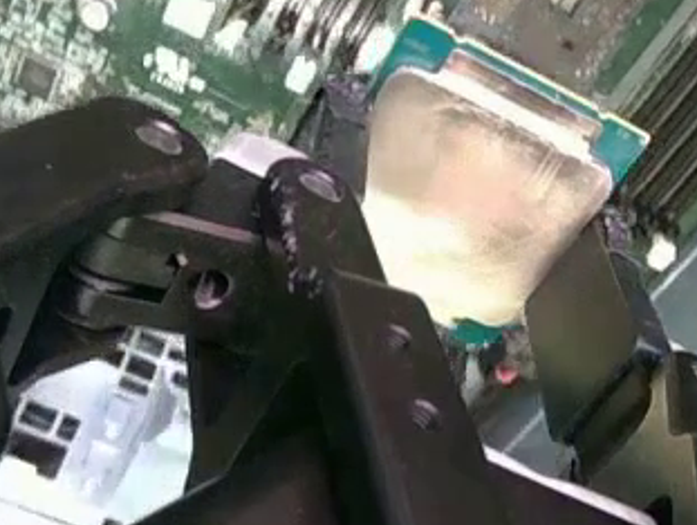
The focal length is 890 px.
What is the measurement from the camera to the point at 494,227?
0.487ft

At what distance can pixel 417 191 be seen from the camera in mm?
145

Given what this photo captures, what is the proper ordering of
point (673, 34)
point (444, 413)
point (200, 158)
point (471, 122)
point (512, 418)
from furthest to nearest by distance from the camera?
point (512, 418) → point (673, 34) → point (471, 122) → point (200, 158) → point (444, 413)

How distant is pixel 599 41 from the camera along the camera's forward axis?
0.871ft

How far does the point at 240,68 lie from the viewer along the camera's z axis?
286mm

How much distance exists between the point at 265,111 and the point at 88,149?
0.20m

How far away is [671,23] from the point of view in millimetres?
262

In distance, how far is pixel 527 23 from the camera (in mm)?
263

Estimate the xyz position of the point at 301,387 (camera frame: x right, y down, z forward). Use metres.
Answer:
(-0.005, 0.012, 0.090)

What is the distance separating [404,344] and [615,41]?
208 mm

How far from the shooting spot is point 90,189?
0.301 ft

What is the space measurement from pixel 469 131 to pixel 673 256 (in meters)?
0.18

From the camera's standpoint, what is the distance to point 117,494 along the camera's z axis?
292 mm

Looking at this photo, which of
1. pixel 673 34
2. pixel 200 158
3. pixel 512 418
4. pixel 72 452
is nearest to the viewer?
pixel 200 158

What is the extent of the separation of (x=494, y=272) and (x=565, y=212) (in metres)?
0.02

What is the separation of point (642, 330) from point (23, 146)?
0.08m

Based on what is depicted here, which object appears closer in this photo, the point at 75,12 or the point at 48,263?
the point at 48,263

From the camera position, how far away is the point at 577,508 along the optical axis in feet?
0.29

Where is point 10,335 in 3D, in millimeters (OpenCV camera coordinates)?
(-33, 7, 90)

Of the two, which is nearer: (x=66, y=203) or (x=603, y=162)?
(x=66, y=203)

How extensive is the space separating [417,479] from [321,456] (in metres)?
0.01

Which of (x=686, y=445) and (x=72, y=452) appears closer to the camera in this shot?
(x=686, y=445)

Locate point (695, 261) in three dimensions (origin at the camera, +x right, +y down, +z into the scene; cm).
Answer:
(12.1, 0.0, 30.3)
